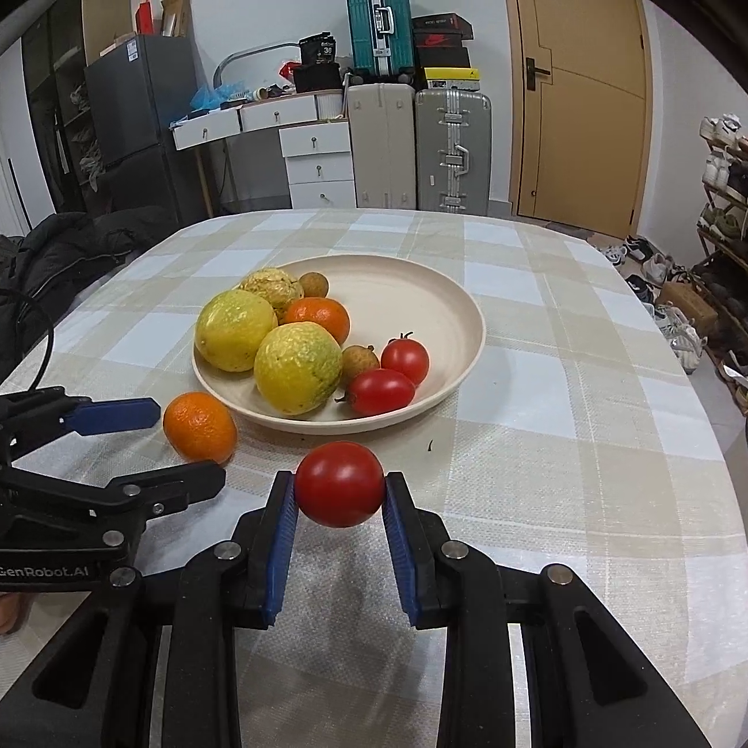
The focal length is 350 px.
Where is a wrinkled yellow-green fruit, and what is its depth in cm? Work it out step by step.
Pixel: (298, 359)
Edges: (265, 398), (330, 334)
Apparent size = √((330 − 265)² + (398 − 334)²) = 91 px
True size ≈ 4.9 cm
Depth = focal length × true size / apparent size = 350 × 4.9 / 91 = 18.8 cm
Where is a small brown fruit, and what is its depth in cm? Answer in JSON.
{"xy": [314, 284], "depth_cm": 28.3}
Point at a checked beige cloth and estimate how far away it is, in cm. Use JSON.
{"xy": [576, 450], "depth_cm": 17.5}
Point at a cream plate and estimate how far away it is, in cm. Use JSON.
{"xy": [390, 297], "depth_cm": 29.1}
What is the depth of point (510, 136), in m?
2.106
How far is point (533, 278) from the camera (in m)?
0.321
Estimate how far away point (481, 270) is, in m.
0.334
